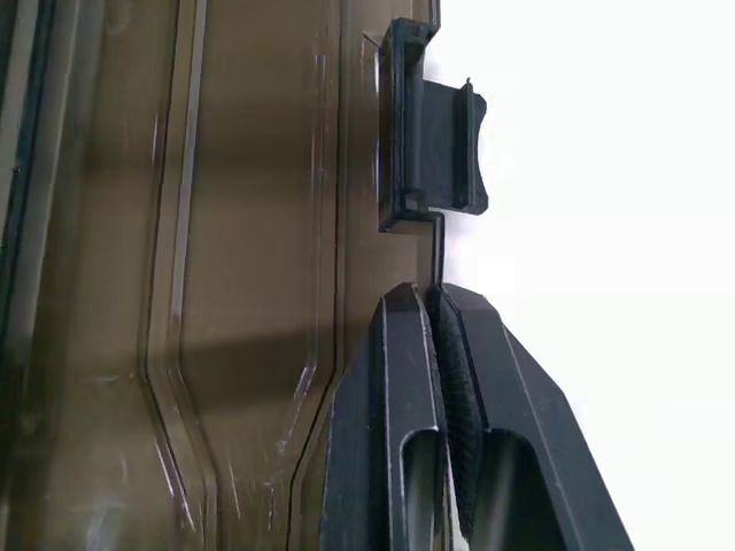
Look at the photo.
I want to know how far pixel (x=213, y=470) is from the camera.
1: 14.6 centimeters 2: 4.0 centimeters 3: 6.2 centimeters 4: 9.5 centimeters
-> 4: 9.5 centimeters
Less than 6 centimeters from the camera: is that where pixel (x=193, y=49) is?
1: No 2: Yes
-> 1: No
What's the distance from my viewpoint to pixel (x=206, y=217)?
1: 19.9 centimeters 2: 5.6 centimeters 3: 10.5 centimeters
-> 3: 10.5 centimeters
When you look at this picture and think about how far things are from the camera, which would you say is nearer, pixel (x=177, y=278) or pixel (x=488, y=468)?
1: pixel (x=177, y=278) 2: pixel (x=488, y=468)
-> 2: pixel (x=488, y=468)
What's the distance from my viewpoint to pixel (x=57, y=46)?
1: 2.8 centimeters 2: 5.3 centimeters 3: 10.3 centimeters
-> 3: 10.3 centimeters
